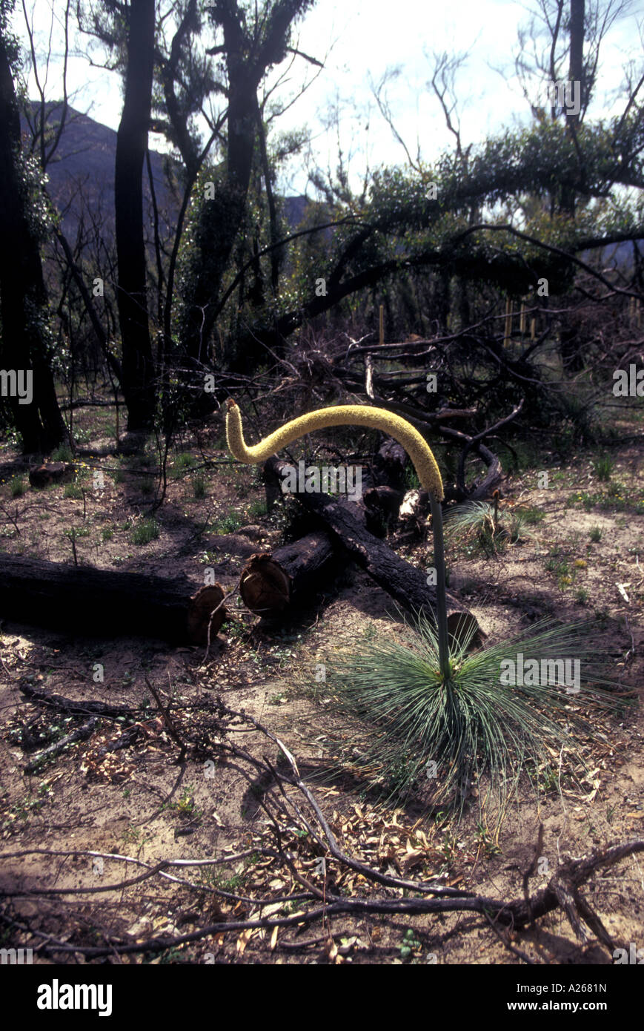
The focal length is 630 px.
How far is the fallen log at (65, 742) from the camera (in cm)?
322.1
